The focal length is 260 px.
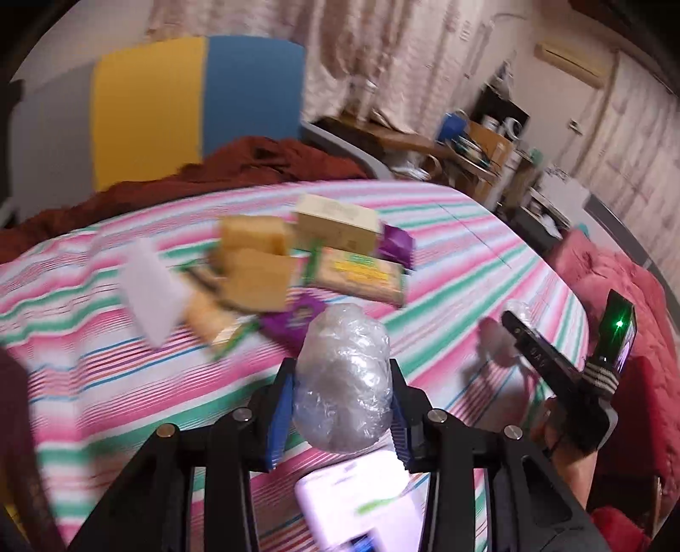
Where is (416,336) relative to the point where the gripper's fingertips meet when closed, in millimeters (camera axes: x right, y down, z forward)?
(80, 5, 124)

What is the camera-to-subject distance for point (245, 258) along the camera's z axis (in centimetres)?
19.9

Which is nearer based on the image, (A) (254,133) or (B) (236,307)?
(B) (236,307)

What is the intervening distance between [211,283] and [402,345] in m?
0.185

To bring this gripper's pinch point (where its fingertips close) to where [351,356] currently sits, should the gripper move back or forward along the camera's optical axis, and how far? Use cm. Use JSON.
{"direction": "back", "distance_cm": 3.3}

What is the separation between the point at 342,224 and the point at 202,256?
158mm

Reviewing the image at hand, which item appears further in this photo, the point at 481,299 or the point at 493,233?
the point at 493,233

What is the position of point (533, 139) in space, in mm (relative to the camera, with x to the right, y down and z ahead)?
(2003, -1613, 1725)

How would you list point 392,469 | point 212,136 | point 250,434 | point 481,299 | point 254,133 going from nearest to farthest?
1. point 250,434
2. point 392,469
3. point 481,299
4. point 212,136
5. point 254,133

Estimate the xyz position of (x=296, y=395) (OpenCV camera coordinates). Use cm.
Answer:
(-1.7, 4.2, 10.5)

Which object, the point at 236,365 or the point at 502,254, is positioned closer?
the point at 236,365

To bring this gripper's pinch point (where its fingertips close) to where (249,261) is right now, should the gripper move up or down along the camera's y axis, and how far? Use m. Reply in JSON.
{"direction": "up", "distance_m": 0.063}

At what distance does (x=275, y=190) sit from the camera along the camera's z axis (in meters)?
0.391

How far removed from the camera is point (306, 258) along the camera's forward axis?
296 millimetres

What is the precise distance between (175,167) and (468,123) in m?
2.140

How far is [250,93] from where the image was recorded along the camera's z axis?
0.632 metres

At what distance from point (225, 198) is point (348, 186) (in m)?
0.230

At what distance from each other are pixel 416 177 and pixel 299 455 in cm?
111.2

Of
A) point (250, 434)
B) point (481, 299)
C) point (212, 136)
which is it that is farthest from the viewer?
point (212, 136)

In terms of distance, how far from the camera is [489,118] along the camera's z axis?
1.539m

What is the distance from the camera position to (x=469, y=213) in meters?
0.545

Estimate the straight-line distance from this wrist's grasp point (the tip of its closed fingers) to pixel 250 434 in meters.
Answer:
0.067

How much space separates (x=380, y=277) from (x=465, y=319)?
0.121m

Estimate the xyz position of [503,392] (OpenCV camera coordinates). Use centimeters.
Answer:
(17.9, 10.2, 22.5)

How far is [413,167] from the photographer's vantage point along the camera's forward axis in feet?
3.285

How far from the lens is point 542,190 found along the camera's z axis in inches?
74.81

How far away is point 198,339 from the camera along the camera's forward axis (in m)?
0.193
